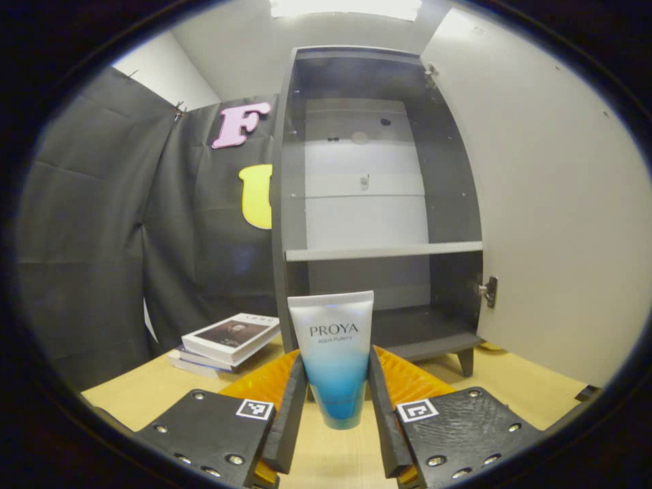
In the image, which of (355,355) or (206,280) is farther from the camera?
(206,280)

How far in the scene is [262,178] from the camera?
62.6cm

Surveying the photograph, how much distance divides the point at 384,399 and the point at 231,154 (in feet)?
2.684

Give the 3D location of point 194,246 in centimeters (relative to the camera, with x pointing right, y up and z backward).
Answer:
(-42.1, -0.7, -60.5)

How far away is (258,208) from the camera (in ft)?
2.006

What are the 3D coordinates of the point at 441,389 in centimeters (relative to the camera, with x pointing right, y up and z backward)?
(4.9, -7.1, -6.4)

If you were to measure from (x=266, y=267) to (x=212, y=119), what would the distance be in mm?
734

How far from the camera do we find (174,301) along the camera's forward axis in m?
0.592

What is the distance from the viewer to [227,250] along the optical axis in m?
0.610

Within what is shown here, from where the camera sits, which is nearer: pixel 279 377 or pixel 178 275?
pixel 279 377

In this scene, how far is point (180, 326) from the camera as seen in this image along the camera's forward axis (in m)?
0.587

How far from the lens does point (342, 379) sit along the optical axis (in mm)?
99

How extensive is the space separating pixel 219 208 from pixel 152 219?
303 millimetres

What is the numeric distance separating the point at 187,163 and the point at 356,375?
0.880 meters

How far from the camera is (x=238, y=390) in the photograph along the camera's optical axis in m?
0.072

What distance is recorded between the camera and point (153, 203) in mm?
616

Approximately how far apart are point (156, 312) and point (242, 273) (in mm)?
421

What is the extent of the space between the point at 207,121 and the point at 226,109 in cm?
9.8

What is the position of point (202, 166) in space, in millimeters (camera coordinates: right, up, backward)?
(-451, 321, -648)

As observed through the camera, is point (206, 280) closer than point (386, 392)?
No

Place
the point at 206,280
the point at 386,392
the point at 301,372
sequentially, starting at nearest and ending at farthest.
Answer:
the point at 386,392
the point at 301,372
the point at 206,280

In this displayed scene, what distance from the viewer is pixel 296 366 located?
10.1cm

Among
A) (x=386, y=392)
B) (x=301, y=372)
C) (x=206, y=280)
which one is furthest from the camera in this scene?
(x=206, y=280)
